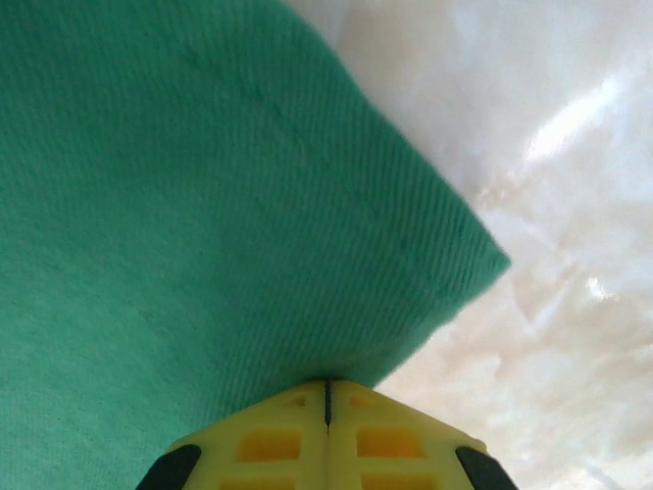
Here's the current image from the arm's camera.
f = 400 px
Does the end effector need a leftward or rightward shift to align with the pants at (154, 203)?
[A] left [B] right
A
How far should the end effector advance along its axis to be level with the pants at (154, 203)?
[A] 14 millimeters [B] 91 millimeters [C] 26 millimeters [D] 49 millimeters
A
